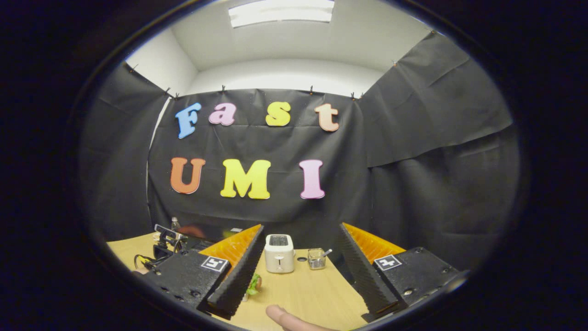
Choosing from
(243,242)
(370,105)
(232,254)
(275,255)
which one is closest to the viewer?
(232,254)

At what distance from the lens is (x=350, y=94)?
3.976 feet

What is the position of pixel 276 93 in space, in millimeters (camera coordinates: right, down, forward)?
(-162, -743, 1133)

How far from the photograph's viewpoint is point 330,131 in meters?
1.103

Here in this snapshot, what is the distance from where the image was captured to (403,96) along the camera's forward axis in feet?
2.035

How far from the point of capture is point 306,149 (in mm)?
1067

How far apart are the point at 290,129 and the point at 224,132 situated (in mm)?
512

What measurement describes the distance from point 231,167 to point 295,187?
48.3 cm

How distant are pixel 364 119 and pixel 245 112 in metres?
0.998

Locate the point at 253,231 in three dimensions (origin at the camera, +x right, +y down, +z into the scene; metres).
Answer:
(-0.042, 0.071, 0.133)

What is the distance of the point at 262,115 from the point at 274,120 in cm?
11.8

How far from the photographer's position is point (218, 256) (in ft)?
0.254

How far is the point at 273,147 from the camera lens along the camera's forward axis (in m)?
1.052

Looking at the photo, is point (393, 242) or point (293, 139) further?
point (293, 139)

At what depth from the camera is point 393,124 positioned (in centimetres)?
76.2

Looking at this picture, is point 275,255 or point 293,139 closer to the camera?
point 275,255

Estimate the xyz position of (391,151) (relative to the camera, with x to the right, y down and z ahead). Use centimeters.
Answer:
(62.1, -12.5, 80.3)

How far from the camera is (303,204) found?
0.986 m

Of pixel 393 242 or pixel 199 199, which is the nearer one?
pixel 393 242

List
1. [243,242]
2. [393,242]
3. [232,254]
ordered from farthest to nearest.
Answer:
[393,242] > [243,242] > [232,254]

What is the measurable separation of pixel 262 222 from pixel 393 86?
4.590 ft

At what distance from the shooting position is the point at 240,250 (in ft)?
0.310

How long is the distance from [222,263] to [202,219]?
3.435ft
